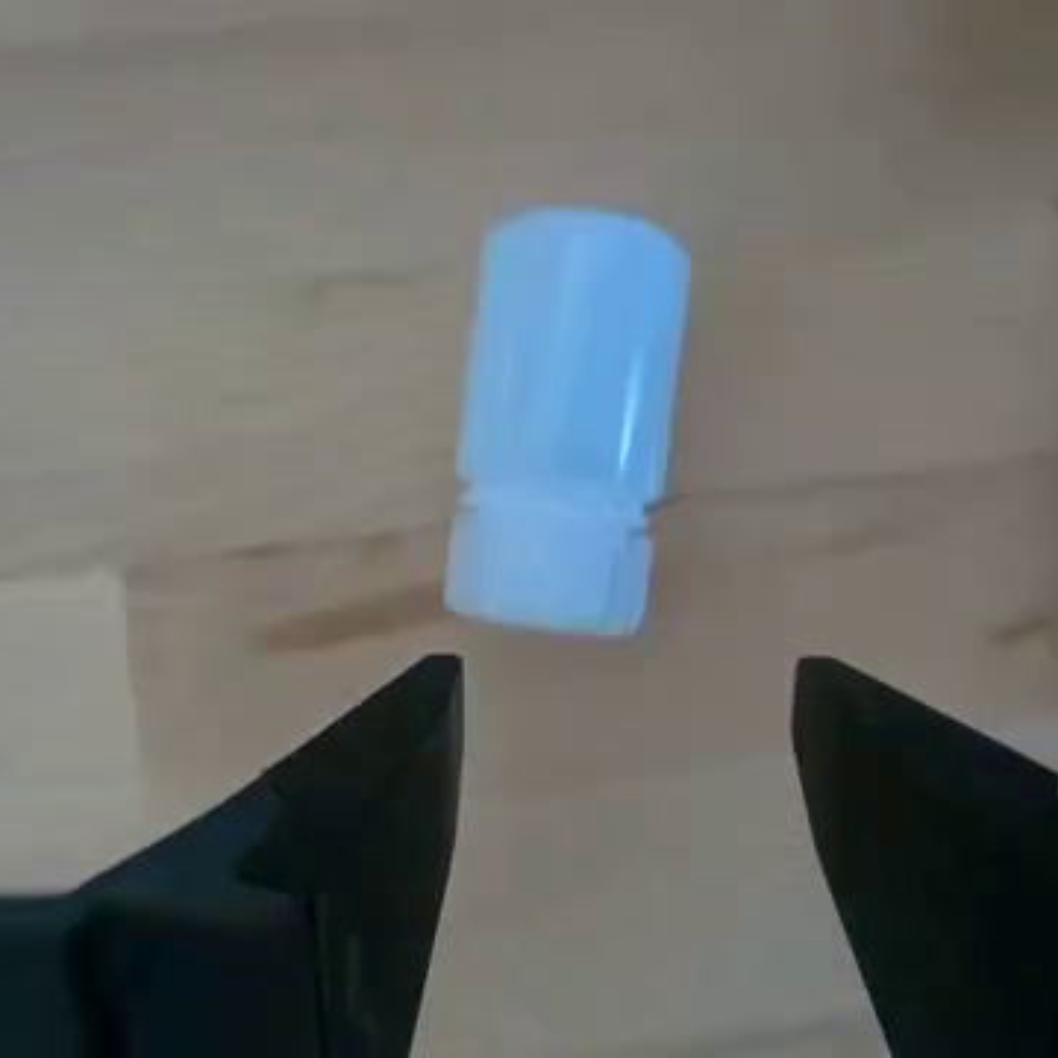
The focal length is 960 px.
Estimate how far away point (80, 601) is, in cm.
17.0
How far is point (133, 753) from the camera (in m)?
0.170
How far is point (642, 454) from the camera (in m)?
0.147
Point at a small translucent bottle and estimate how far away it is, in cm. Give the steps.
Position in the image: (571, 380)
Edge pixels: (541, 626), (593, 212)
Size in the image = √((593 - 541)² + (626 - 212)²) = 417 px
True size ≈ 6.4 cm
Depth = focal length × true size / size in the image = 960 × 6.4 / 417 = 14.7 cm
